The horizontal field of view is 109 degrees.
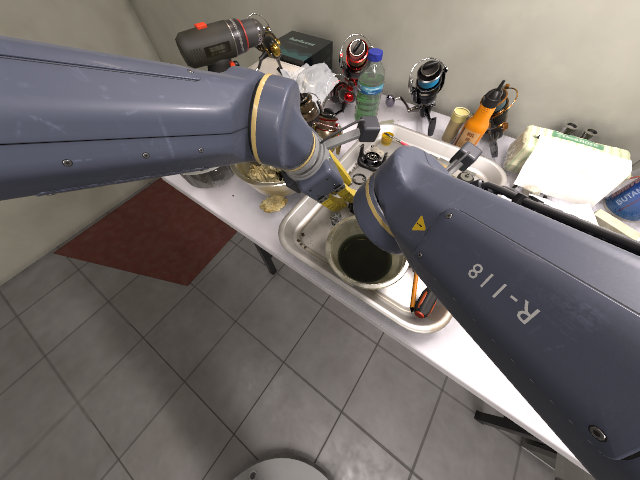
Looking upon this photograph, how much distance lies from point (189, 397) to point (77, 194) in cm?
126.4

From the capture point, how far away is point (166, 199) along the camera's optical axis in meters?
1.47

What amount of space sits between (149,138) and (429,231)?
18.9 cm

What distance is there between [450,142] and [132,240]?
63.80 inches

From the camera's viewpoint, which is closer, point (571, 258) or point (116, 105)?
point (571, 258)

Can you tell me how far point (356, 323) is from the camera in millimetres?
1077

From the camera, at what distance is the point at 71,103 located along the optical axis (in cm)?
11.6

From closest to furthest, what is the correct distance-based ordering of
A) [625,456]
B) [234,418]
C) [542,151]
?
[625,456]
[542,151]
[234,418]

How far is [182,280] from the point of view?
3.915 ft

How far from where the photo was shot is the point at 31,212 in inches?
45.62

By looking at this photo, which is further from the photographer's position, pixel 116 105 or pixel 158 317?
pixel 158 317

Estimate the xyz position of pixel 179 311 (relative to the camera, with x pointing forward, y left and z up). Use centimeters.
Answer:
(111.8, 68.9, -35.1)

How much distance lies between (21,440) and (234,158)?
152.4 centimetres

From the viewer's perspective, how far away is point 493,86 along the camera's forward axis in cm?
54.1

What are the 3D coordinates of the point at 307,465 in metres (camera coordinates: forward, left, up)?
(0.798, 0.044, -0.790)

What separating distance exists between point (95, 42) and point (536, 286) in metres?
1.75

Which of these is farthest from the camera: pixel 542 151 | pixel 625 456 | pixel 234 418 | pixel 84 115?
pixel 234 418

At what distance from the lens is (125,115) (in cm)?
13.3

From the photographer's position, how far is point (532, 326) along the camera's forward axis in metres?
0.09

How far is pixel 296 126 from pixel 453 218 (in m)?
0.19

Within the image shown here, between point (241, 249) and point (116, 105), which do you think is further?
point (241, 249)

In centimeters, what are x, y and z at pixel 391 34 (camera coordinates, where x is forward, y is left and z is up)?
(58.3, -18.3, 52.6)

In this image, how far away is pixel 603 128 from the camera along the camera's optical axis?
0.49m
